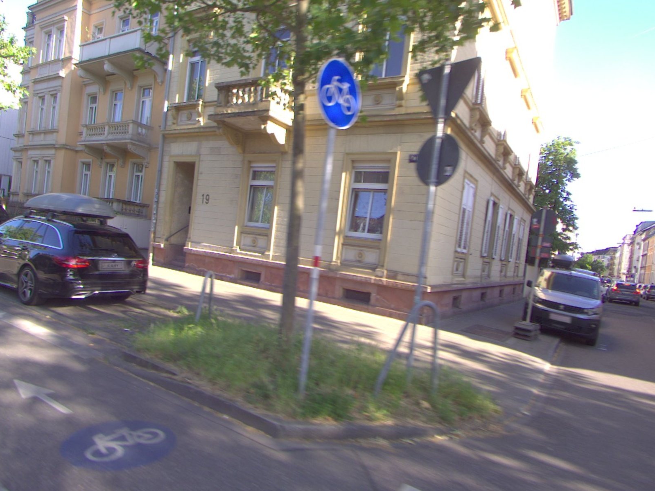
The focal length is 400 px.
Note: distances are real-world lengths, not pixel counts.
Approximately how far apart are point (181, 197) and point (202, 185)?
71.4 inches

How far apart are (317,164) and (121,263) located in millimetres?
5572

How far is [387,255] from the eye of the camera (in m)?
9.71

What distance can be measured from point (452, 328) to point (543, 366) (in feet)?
7.37

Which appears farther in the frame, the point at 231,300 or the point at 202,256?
the point at 202,256

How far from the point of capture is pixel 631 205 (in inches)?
1329

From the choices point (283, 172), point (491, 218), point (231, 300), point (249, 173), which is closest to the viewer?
point (231, 300)

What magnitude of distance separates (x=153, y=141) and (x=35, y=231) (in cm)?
1521

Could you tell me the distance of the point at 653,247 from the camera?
73.9m

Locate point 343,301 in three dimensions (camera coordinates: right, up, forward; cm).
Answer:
(40, -136, 1017)

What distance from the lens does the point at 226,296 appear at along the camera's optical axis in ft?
31.8

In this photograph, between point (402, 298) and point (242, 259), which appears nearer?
point (402, 298)

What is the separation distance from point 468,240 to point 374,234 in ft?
11.1

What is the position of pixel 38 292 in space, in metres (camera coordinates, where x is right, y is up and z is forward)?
(-4.73, -0.74, 6.56)

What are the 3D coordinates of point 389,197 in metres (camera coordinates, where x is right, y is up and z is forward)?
(1.48, 1.11, 9.74)

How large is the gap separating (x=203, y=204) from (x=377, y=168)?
6.08 meters

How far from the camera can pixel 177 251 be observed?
47.3 ft

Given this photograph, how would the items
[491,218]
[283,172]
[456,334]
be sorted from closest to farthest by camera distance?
[456,334]
[283,172]
[491,218]

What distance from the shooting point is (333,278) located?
34.2 ft

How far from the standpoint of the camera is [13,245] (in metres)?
7.11

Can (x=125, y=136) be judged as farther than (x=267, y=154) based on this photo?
Yes

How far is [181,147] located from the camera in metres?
13.8

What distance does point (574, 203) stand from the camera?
2546 cm
